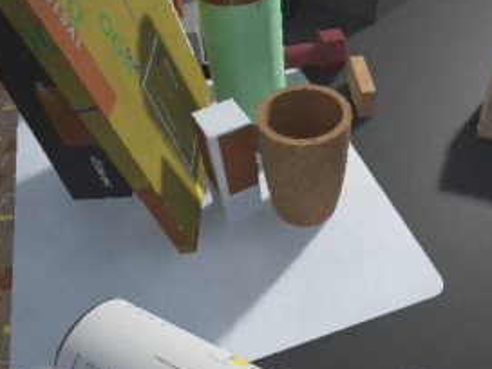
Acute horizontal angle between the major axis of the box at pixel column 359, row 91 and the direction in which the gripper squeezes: 86°
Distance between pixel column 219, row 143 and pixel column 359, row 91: 15.5 cm
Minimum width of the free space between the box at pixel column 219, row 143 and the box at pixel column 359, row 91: 11.4 cm
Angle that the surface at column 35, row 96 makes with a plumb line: 0°
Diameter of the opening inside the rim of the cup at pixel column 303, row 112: 4.5 cm
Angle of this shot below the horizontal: 46°
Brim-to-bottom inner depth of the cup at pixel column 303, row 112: 7.4 cm
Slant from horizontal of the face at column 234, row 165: 90°
